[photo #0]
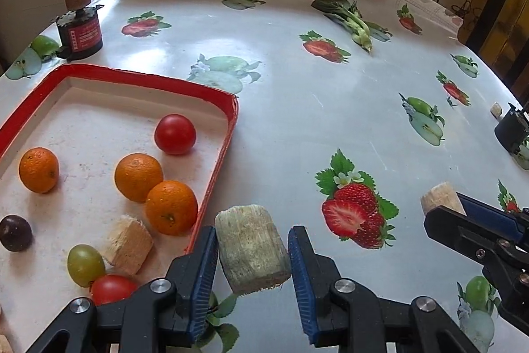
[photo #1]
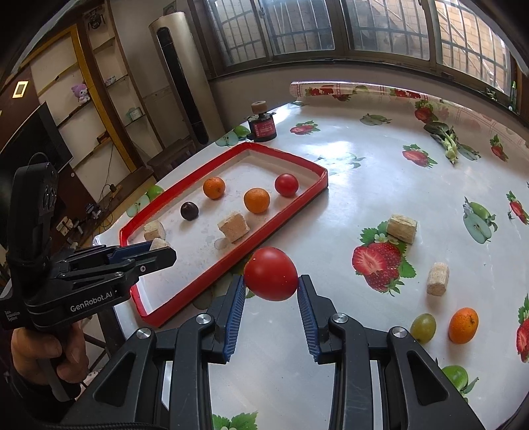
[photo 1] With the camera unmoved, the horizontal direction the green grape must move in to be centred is left.
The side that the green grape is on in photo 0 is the left.
